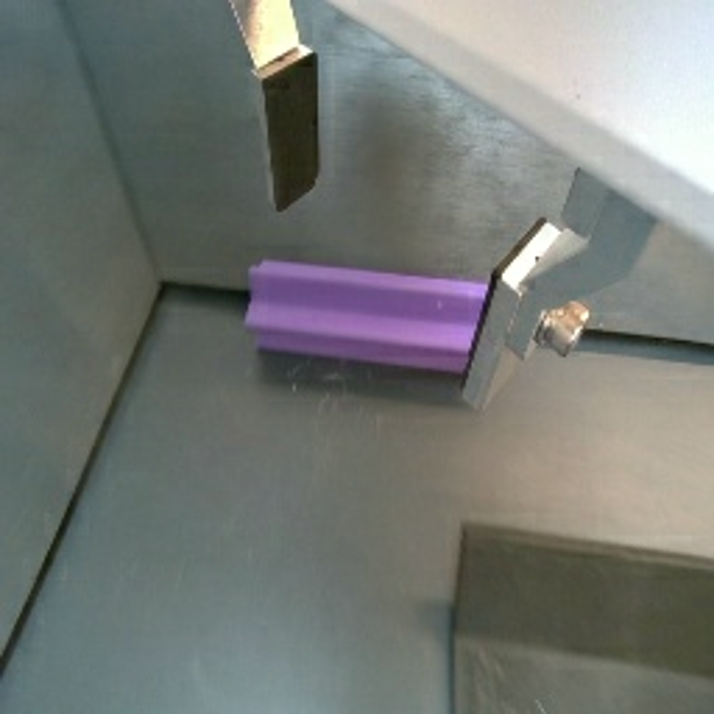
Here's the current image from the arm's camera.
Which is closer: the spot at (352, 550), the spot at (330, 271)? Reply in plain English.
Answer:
The spot at (352, 550) is closer to the camera.
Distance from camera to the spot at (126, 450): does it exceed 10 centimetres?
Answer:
Yes
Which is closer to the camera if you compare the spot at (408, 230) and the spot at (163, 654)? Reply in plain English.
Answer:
Pretty sure it's the spot at (163, 654).
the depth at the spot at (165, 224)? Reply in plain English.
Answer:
Its depth is about 30.0 centimetres.
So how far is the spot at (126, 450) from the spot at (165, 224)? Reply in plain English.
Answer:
The distance is about 11.9 centimetres.
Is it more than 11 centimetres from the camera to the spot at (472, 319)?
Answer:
Yes
